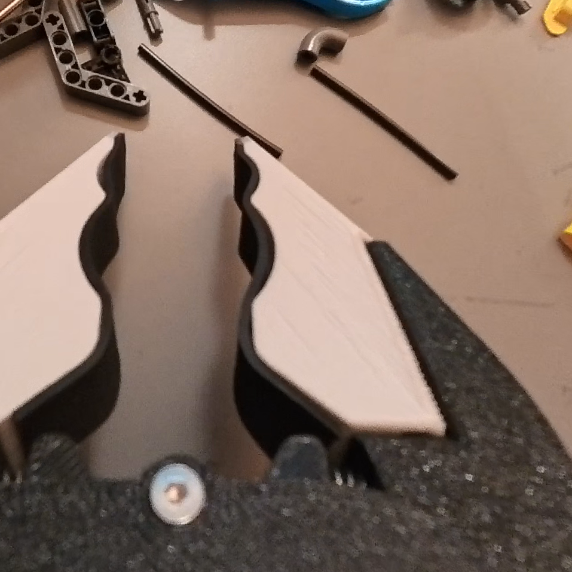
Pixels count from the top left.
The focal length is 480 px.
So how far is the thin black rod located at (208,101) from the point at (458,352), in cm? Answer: 12cm
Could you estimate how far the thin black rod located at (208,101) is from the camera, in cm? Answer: 16cm
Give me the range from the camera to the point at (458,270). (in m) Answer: 0.18m
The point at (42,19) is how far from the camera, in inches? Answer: 6in
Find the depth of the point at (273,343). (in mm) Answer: 78mm
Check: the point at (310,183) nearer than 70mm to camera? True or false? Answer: false
